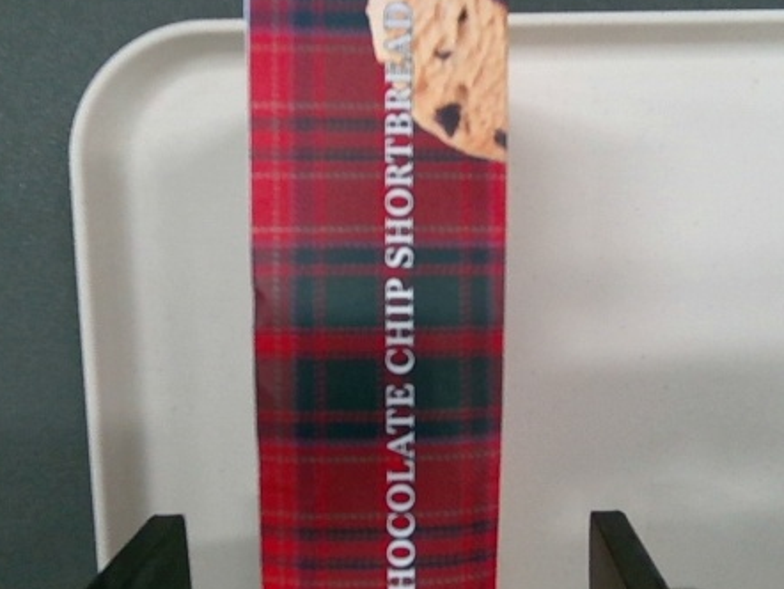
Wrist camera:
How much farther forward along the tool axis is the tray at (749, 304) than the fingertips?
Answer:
3.6 centimetres
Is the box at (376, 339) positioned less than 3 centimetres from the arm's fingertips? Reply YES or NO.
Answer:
NO
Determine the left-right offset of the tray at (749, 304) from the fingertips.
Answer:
right 10.1 centimetres
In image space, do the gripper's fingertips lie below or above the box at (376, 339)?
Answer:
below
